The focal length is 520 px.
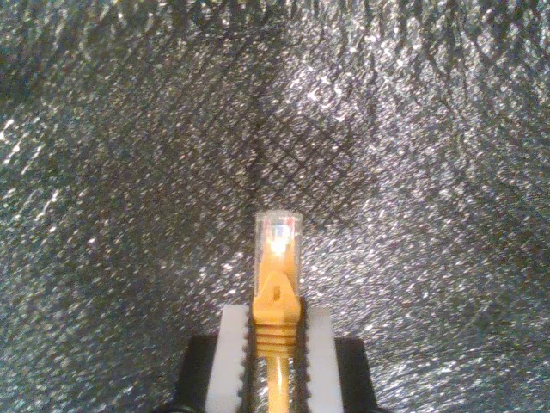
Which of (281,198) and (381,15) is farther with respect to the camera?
(281,198)

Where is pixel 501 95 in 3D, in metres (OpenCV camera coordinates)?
(0.097, -0.048, 0.233)

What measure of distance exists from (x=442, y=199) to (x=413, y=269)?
3.7 cm

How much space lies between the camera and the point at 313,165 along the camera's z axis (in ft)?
0.80

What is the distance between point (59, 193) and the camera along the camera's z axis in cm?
24.9

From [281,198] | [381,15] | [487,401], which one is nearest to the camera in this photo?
[381,15]

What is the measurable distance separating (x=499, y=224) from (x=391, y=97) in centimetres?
8.0

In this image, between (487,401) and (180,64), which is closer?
(180,64)

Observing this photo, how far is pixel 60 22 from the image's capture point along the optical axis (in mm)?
230

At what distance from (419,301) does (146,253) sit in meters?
0.14

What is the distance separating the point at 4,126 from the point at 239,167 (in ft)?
0.36

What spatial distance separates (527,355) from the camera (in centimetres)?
26.4

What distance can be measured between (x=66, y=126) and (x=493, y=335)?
22.8 cm

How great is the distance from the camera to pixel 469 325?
26.0 cm

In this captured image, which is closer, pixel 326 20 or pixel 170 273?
pixel 326 20

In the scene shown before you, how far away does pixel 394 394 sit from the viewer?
0.27 meters

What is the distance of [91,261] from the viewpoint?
0.26m

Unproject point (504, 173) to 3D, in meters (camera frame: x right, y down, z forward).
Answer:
(0.103, -0.014, 0.242)

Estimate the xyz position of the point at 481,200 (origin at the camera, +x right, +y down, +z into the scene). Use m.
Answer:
(0.093, -0.002, 0.246)

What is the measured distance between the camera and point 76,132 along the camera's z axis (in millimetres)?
242

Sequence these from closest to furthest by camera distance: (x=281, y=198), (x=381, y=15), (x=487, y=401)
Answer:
1. (x=381, y=15)
2. (x=281, y=198)
3. (x=487, y=401)

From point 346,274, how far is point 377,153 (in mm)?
61

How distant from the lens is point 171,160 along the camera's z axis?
0.801ft
